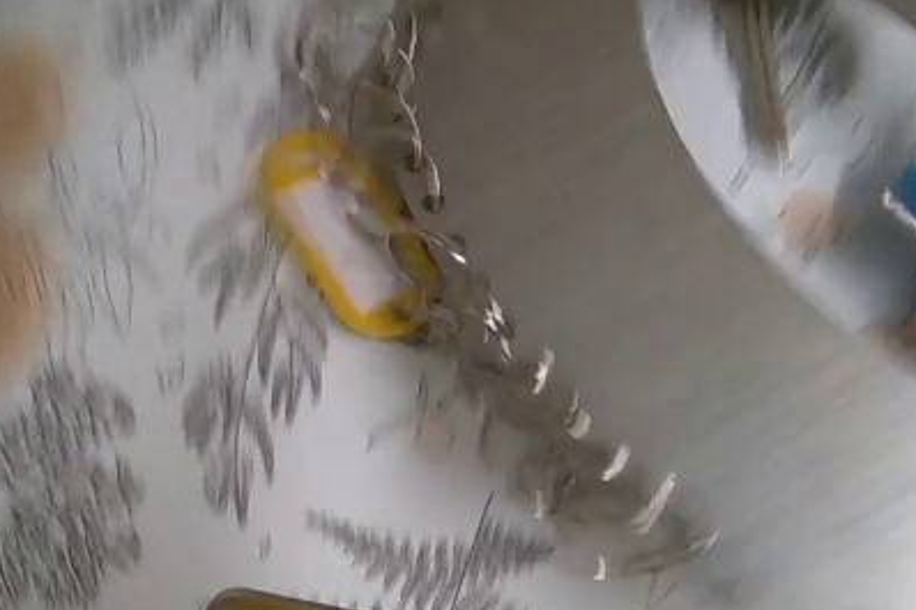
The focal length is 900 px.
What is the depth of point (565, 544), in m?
0.179
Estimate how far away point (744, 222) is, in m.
0.185
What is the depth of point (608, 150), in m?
0.181
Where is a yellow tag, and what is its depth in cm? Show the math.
Location: (350, 268)
Edge pixels: (289, 135), (412, 332)
Size in pixels = √((412 - 289)² + (332 - 135)²) = 232 px
True size ≈ 5.0 cm
Depth = focal length × true size / size in pixels = 900 × 5.0 / 232 = 19.4 cm
